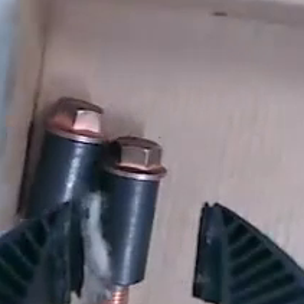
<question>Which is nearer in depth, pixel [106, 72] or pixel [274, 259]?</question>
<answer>pixel [274, 259]</answer>
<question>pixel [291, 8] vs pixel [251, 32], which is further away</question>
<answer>pixel [251, 32]</answer>
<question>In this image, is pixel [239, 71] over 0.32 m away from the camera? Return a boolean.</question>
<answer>false</answer>
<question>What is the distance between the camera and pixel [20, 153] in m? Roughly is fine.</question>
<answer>0.20 m</answer>
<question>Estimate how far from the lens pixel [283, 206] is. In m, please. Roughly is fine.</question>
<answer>0.22 m</answer>
